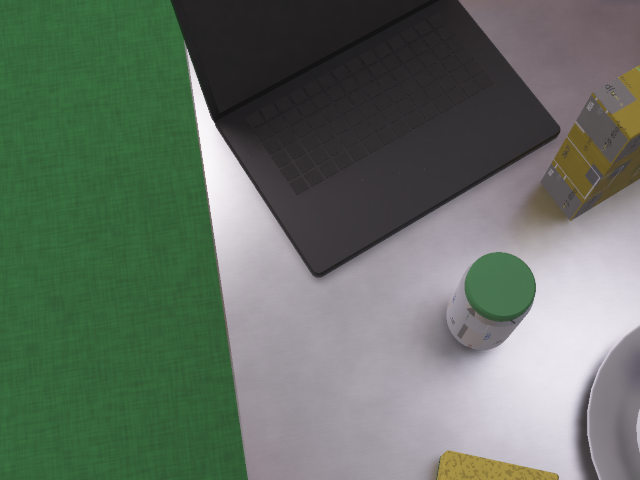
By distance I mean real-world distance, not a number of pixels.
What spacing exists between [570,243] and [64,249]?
113.5 cm

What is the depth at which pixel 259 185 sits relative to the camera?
961mm

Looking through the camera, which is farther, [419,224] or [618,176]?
[419,224]

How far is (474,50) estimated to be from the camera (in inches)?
40.22

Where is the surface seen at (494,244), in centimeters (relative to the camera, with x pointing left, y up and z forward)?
(-18.8, -0.5, 95.1)

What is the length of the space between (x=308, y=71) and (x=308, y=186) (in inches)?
5.67

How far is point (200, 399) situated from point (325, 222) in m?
0.823

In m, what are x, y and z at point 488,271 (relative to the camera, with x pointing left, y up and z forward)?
(-0.156, -0.029, 0.814)

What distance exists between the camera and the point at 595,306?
36.49 inches

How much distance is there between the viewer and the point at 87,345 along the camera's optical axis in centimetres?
170.3

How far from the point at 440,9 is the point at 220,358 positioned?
889 millimetres

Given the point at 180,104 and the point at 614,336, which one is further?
the point at 180,104

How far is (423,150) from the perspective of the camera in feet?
3.203

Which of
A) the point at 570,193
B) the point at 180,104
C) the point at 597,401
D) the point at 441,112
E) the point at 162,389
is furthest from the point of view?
the point at 180,104

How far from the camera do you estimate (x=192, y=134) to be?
6.114 ft

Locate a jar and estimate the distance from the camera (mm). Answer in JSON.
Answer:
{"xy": [491, 300], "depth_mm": 804}

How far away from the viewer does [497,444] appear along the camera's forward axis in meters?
0.877

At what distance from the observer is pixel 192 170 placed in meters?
1.834
